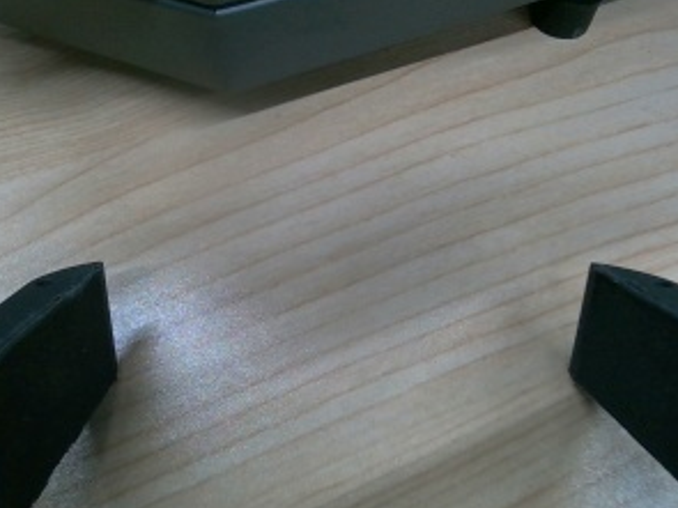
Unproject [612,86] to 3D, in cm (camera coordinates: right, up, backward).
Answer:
(6.2, 3.8, -11.9)

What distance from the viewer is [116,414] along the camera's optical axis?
7.5 centimetres

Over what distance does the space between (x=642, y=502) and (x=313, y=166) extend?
0.078 m

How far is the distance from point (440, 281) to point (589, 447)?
34 millimetres

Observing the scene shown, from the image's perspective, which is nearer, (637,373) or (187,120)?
(637,373)

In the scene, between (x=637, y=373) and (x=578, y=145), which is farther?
(x=578, y=145)

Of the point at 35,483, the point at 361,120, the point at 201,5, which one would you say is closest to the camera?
the point at 35,483

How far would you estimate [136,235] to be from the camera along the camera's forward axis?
0.091 metres

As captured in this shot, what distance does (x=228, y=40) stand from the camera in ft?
0.279

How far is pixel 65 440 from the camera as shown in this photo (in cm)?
6.4

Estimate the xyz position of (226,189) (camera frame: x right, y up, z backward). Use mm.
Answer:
(-22, 13, -97)

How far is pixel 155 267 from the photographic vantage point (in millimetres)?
88

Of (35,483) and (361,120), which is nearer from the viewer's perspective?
(35,483)

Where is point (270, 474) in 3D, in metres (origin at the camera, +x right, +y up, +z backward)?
(-0.010, -0.033, -0.074)

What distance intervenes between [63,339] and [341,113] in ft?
0.237

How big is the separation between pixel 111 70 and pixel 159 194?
0.124 feet

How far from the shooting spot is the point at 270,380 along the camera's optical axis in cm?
8.1

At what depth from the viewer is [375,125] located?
0.354ft

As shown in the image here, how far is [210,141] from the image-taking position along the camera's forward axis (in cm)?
10.3

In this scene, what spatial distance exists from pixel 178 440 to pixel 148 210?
4.3cm

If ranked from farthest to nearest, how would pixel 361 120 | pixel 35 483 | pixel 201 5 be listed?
pixel 361 120, pixel 201 5, pixel 35 483

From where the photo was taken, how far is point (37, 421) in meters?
0.057
